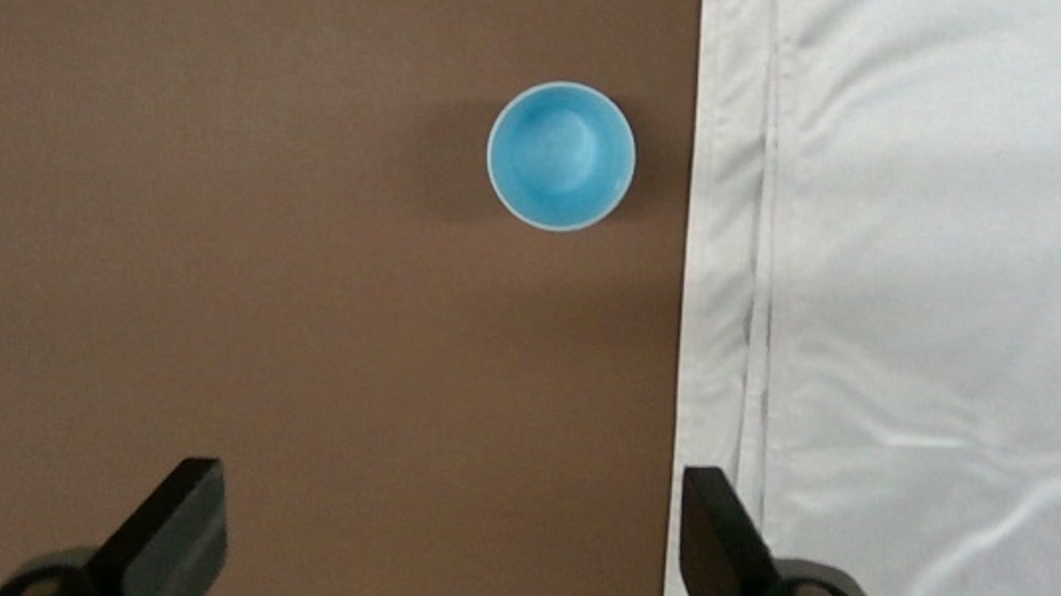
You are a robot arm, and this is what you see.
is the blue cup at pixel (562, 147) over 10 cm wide no
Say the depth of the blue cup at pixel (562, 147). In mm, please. 482 mm
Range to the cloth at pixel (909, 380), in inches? 19.4 in
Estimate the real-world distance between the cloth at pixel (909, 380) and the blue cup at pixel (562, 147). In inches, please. 10.5 in
